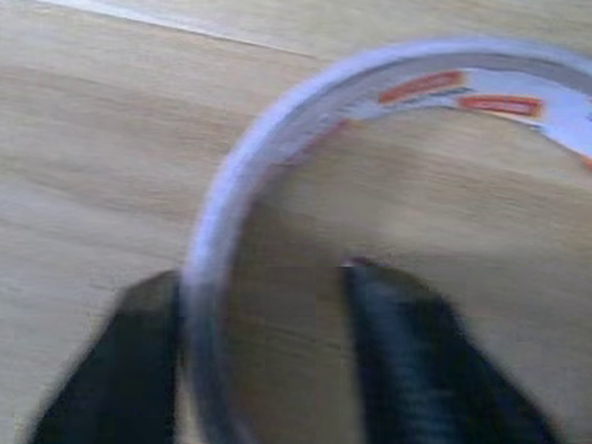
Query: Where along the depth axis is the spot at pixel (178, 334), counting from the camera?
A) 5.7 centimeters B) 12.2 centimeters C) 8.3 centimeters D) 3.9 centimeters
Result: C
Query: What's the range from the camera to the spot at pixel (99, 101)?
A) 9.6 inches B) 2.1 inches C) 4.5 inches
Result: C
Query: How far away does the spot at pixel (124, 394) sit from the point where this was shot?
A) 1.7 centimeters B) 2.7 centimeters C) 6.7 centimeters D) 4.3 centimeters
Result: C
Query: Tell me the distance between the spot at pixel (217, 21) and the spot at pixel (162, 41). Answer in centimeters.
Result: 1.1 centimeters
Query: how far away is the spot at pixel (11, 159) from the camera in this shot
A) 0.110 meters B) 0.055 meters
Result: A
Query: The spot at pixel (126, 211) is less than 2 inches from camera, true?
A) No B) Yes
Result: A
